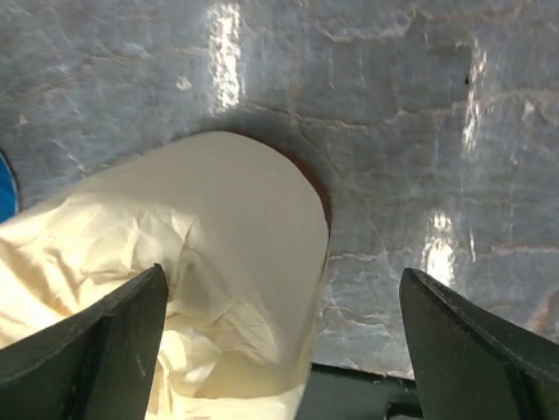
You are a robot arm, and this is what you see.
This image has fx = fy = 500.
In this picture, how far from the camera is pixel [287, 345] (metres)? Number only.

0.16

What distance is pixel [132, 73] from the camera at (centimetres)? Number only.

25

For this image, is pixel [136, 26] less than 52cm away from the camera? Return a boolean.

True

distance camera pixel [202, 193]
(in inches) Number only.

6

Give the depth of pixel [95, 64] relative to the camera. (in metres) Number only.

0.25

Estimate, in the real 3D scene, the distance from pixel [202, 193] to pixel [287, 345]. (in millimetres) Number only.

55

